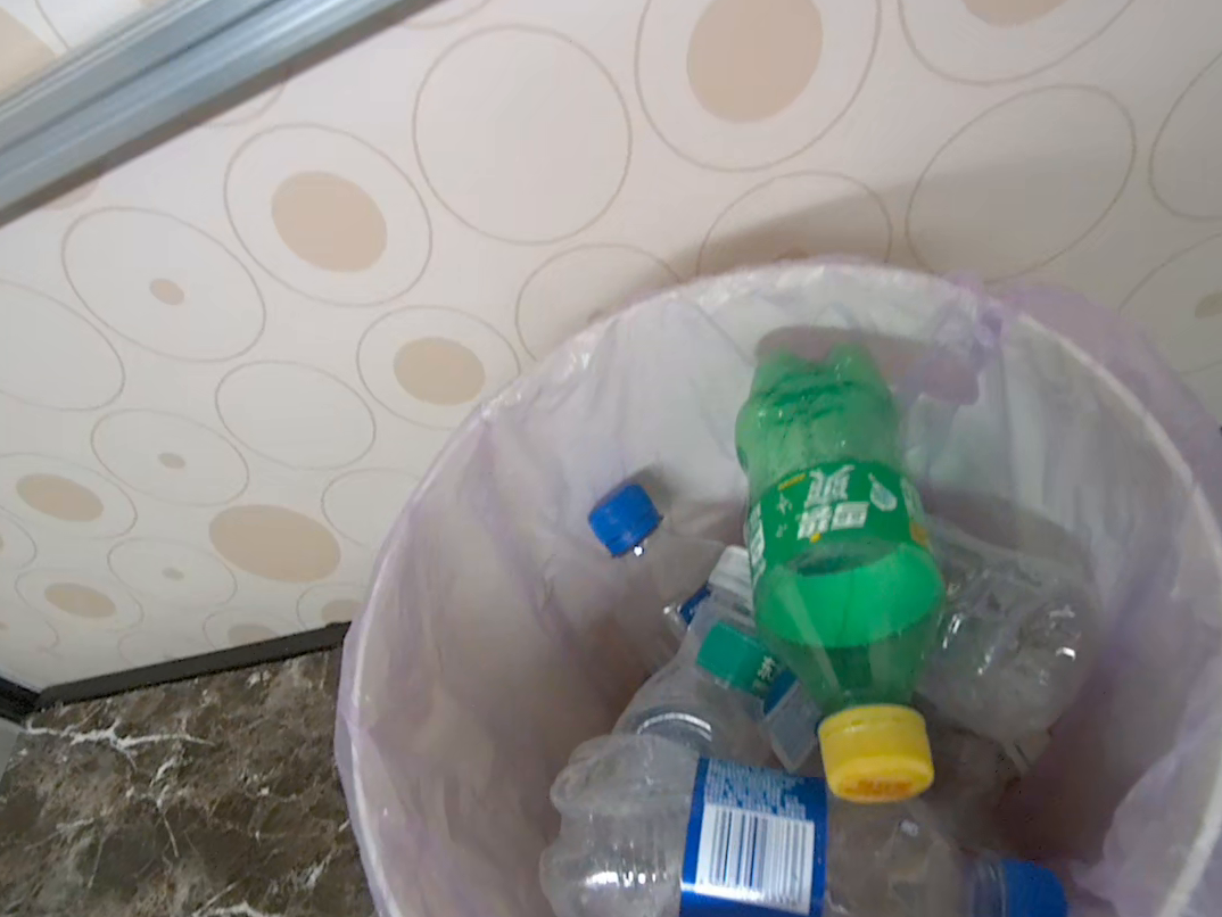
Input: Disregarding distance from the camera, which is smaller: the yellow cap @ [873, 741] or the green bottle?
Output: The yellow cap
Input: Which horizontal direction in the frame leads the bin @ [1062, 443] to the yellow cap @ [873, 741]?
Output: Left
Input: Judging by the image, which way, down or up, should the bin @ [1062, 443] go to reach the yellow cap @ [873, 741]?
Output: Down
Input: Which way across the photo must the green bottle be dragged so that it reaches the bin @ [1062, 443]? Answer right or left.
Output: Right
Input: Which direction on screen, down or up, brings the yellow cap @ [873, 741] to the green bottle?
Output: Up
